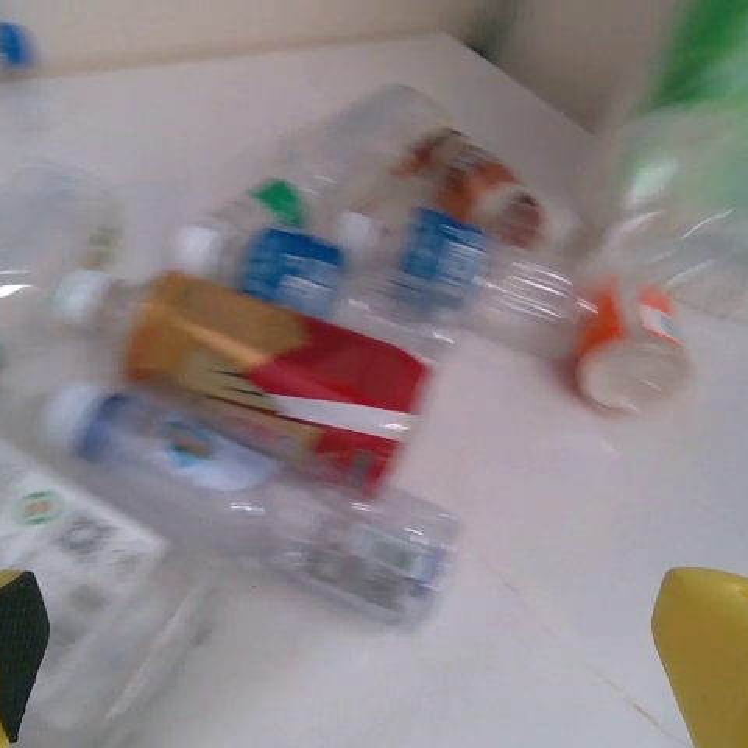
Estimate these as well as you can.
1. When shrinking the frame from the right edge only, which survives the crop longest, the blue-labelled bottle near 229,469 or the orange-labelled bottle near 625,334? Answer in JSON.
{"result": "the blue-labelled bottle"}
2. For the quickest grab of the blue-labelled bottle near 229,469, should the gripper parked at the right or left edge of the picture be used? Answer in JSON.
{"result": "left"}
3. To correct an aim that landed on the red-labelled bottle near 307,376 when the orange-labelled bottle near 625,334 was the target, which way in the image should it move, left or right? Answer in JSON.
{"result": "right"}
